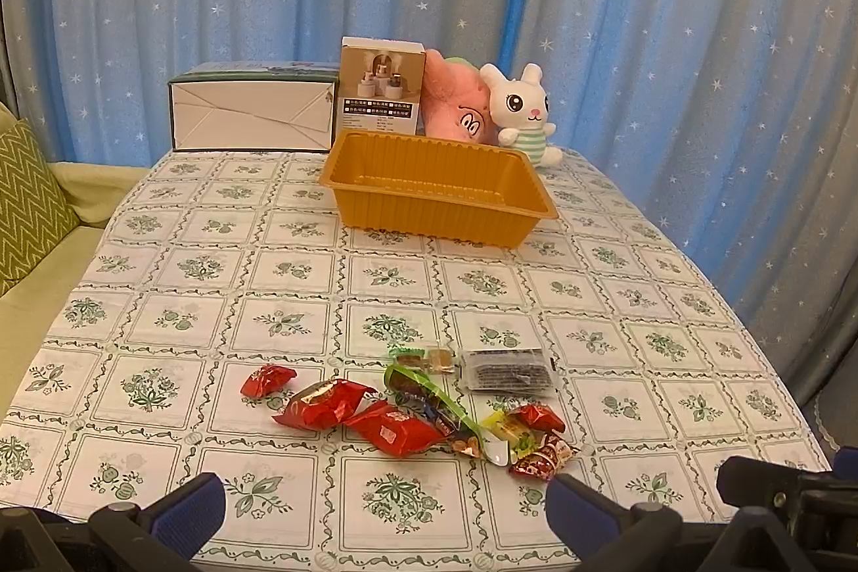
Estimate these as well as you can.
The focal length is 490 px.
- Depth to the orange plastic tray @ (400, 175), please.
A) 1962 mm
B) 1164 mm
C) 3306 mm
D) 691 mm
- D
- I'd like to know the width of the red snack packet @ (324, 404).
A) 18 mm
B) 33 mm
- B
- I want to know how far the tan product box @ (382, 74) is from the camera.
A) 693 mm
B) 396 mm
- A
